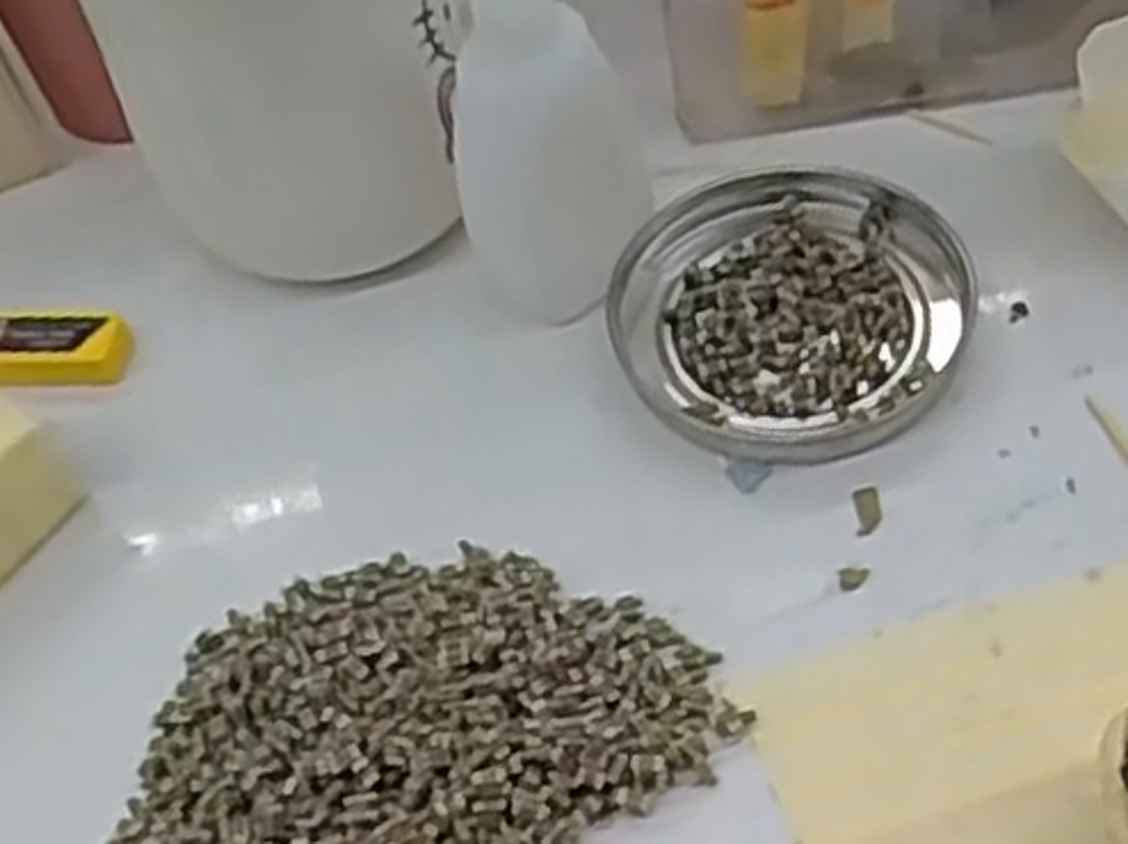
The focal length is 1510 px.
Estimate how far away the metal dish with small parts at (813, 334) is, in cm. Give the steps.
Endpoints: (605, 315), (977, 315)
Real size ≈ 8.3 cm
Size in the image = 977 - 605 = 372 px
Distance = focal length * real size / size in the image = 1510 * 8.3 / 372 = 33.7 cm
